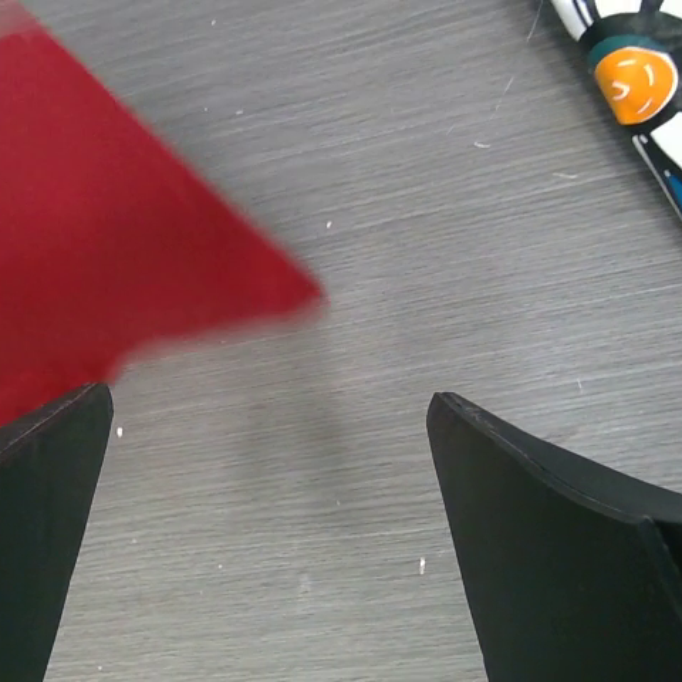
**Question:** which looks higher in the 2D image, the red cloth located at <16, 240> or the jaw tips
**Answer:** In the 2D image, the red cloth located at <16, 240> appears higher than the jaw tips.

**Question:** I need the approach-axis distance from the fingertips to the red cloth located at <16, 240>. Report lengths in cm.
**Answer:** Estimated 17.5 cm.

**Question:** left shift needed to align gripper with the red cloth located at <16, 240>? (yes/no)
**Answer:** Yes.

